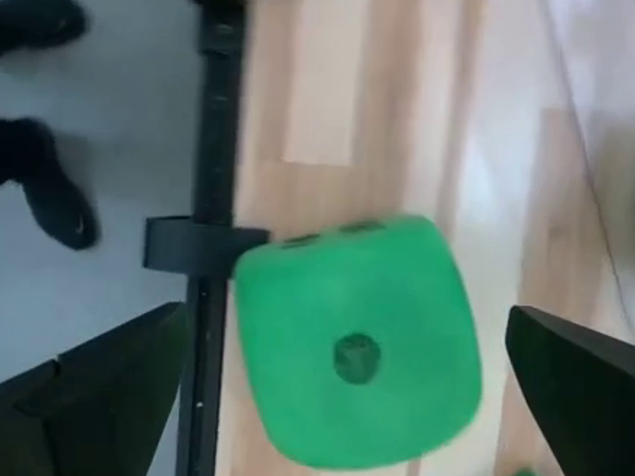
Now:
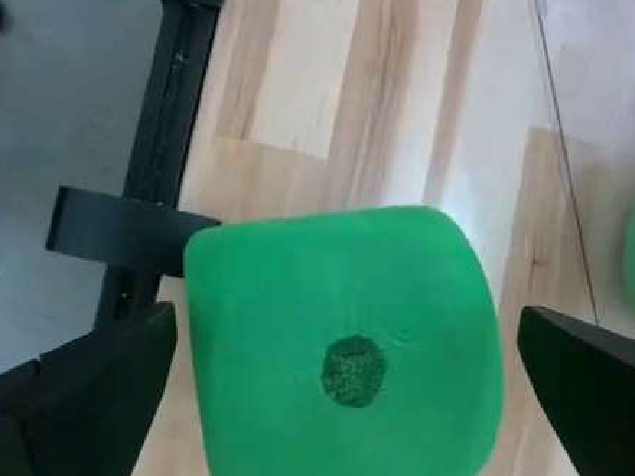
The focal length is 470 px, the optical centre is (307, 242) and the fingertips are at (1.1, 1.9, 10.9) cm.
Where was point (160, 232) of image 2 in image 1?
[222, 247]
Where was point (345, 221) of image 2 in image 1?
[342, 247]
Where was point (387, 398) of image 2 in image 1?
[384, 378]
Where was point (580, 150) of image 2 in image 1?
[597, 118]
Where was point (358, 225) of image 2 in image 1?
[352, 250]
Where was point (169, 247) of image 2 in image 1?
[230, 257]
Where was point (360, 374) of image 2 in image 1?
[362, 360]
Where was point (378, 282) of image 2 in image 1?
[369, 291]
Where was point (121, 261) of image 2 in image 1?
[198, 272]
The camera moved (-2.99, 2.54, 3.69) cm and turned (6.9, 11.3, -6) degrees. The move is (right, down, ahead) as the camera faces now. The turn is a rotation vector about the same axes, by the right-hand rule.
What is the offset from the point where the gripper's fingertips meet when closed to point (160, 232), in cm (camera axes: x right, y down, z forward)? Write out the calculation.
In image 1: (222, 247)
Lens distortion: small
Corrected for the turn = (222, 247) rotated by (-6.9, -11.3, 6) degrees = (117, 291)
Disparity in y = 291 - 232 = 59 px
Pixels from centre = 291 - 242 = 49 px
Depth = (focal length × move down - pixels from centre × move ahead) / disparity = (470 × 2.54 - 49 × 3.69) / 59 = (1193.8 - 180.81) / 59 = 1012.99 / 59 = 17.2 cm
Right of the camera = (x - centre x) × depth / focal length = (160 - 307) × 17.2 / 470 = -5.4 cm
Down from the camera = (y - centre y) × depth / focal length = (232 - 242) × 17.2 / 470 = -0.4 cm
From the fingertips = (right, down, depth) - fingertips = (-5.4, -0.4, 17.2) - (1.1, 1.9, 10.9) = (-6.5, -2.3, 6.3) cm
Is that point where the fingertips would close? no
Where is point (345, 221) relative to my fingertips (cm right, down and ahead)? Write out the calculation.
In image 1: (342, 247)
Lens distortion: small
Corrected for the turn = (342, 247) rotated by (-6.9, -11.3, 6) degrees = (245, 303)
Disparity in x = 245 - 345 = -100 px
Pixels from centre = 245 - 307 = -62 px
Depth = (focal length × move right - pixels from centre × move ahead) / disparity = (470 × (-2.99) - (-62) × 3.69) / (-100) = (-1405.3 - (-228.78)) / (-100) = -1176.52 / (-100) = 11.8 cm
Right of the camera = (x - centre x) × depth / focal length = (345 - 307) × 11.8 / 470 = 1.0 cm
Down from the camera = (y - centre y) × depth / focal length = (221 - 242) × 11.8 / 470 = -0.5 cm
From the fingertips = (right, down, depth) - fingertips = (1.0, -0.5, 11.8) - (1.1, 1.9, 10.9) = (-0.1, -2.4, 0.9) cm
Is that point where the fingertips would close? no
